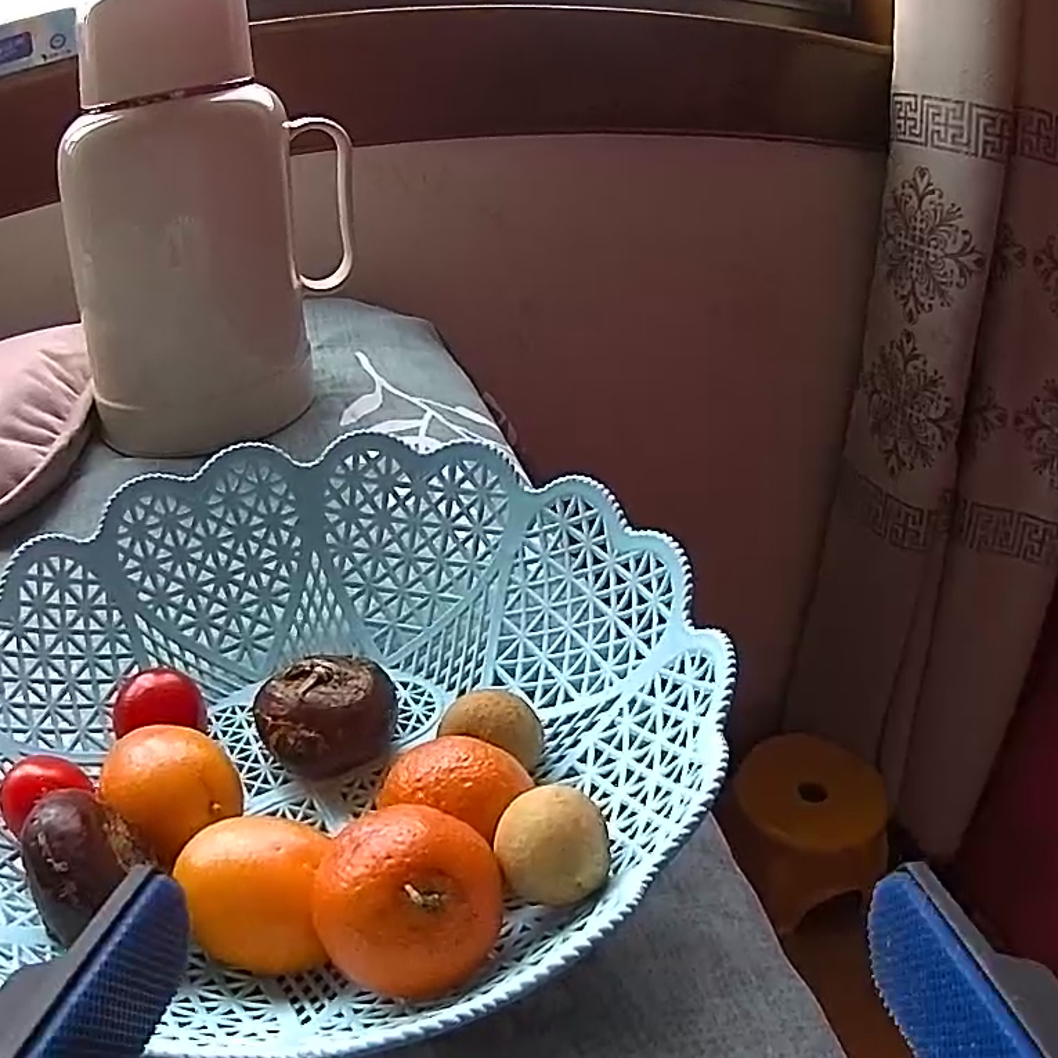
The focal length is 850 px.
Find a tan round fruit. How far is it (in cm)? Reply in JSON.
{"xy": [549, 838], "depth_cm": 16.9}
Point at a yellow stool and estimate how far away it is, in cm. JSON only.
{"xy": [804, 806], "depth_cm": 95.5}
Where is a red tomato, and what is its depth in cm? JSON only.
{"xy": [35, 776], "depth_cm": 18.5}
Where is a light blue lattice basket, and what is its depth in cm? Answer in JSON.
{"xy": [465, 576], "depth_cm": 27.8}
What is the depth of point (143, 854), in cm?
18.2
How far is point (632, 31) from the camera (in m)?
0.572
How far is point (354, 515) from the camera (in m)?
0.286
